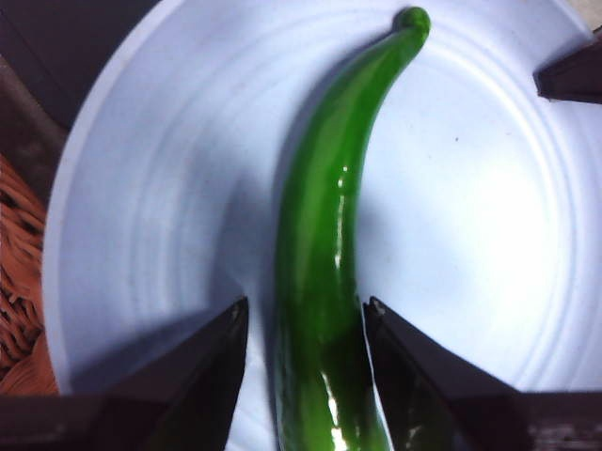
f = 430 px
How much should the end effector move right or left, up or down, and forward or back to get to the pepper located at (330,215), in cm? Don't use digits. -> Right: one centimetre; up: three centimetres; forward: zero centimetres.
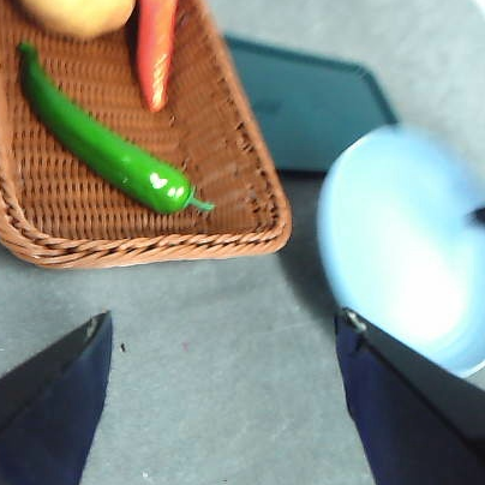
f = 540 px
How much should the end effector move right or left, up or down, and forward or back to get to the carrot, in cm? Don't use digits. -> Left: five centimetres; up: seven centimetres; forward: thirty-three centimetres.
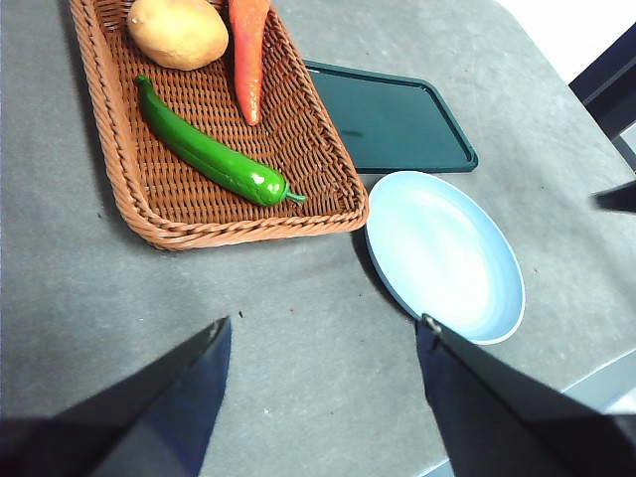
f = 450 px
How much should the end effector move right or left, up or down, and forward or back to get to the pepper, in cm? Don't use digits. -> Left: nine centimetres; up: one centimetre; forward: twenty-four centimetres.
